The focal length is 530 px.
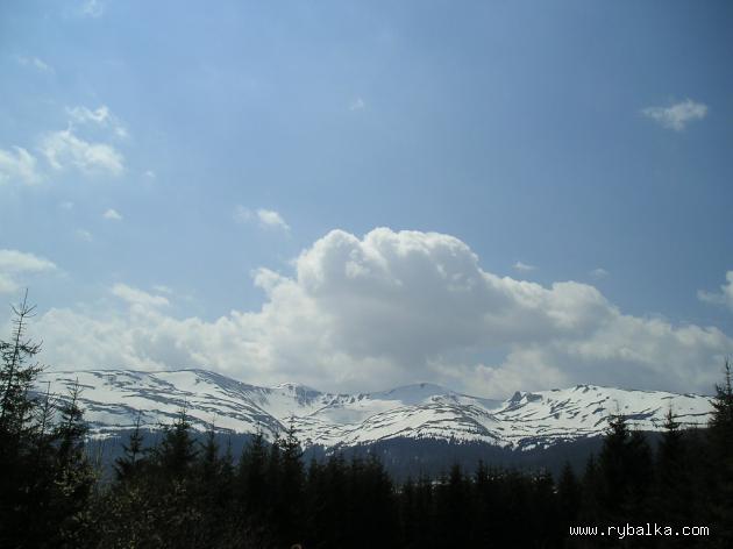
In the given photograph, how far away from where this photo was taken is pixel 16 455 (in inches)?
765

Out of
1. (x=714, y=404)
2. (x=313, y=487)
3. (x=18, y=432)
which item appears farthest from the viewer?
(x=313, y=487)

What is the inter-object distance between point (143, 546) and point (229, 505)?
1597 centimetres

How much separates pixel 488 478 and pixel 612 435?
2873 cm

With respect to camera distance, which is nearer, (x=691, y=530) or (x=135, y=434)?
(x=691, y=530)

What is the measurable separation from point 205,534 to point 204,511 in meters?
8.26

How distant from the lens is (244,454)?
5334 cm

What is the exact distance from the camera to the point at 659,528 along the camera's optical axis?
108 ft

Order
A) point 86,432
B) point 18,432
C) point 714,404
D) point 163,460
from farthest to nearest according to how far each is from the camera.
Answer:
point 163,460 > point 714,404 > point 86,432 > point 18,432

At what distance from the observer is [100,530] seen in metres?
22.0

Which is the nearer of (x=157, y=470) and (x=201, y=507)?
(x=201, y=507)

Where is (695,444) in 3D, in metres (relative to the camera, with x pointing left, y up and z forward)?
(-23.17, -12.01, 37.38)

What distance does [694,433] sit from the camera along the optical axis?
124ft

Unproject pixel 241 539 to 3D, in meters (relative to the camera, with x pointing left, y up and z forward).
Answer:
(5.97, -12.63, 25.30)

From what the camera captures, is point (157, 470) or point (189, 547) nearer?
point (189, 547)

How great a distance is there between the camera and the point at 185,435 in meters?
42.2

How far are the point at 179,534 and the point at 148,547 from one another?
2560 mm

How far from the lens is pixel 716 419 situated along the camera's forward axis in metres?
32.1

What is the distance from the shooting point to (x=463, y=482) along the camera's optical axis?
2351 inches

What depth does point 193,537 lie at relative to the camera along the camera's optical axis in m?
22.7

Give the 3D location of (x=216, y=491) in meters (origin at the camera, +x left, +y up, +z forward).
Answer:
(11.22, -16.28, 39.78)

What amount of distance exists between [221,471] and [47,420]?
88.4 feet

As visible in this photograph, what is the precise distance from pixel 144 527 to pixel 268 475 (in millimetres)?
29024
